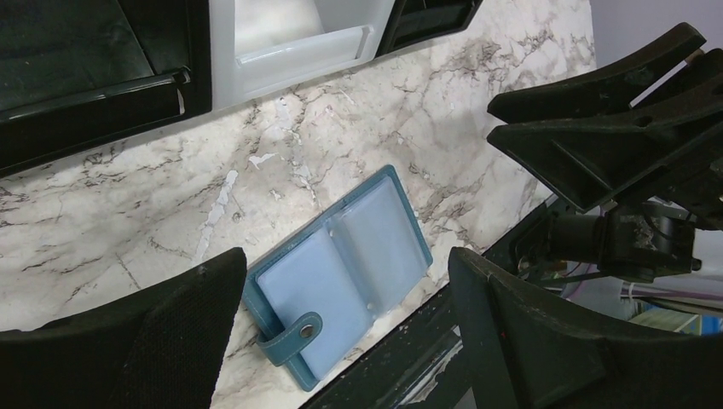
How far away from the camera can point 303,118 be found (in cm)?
25.8

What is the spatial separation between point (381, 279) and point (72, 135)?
0.21 meters

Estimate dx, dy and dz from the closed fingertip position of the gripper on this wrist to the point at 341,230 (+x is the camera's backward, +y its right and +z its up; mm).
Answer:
(-123, -10, 3)

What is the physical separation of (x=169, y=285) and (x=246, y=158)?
0.482 feet

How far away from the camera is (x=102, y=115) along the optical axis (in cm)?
15.4

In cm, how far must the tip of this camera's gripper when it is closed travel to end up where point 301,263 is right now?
11.0

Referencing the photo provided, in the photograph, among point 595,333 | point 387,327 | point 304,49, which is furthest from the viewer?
point 387,327

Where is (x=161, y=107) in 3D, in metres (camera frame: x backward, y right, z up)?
(-0.170, -0.094, 0.047)

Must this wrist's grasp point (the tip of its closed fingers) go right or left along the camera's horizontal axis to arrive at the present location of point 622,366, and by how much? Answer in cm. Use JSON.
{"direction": "right", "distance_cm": 4.4}

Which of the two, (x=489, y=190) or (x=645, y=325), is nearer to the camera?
(x=489, y=190)

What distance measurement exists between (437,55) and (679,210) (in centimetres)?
29.9

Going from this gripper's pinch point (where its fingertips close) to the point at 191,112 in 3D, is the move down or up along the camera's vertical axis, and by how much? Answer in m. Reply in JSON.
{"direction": "up", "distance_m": 0.066}

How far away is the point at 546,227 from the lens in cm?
48.6

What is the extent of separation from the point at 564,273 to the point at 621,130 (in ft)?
1.27

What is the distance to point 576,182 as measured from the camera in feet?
0.78

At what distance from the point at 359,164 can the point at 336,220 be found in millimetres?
52

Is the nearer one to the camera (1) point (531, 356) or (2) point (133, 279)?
(1) point (531, 356)

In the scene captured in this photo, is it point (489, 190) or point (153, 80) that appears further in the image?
point (489, 190)

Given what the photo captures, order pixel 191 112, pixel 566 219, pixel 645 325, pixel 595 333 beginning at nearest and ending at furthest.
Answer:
1. pixel 595 333
2. pixel 191 112
3. pixel 566 219
4. pixel 645 325

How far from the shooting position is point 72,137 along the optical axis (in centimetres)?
15.0

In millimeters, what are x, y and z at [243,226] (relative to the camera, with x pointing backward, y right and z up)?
(-234, -77, -11)

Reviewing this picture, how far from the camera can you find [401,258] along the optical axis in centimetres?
30.5

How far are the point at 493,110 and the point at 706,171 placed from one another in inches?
5.09

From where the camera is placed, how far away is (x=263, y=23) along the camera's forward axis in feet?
0.77

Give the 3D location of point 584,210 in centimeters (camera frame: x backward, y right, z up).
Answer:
(-23.8, 14.2, -0.1)

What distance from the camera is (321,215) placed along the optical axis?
270mm

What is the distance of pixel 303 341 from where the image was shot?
232mm
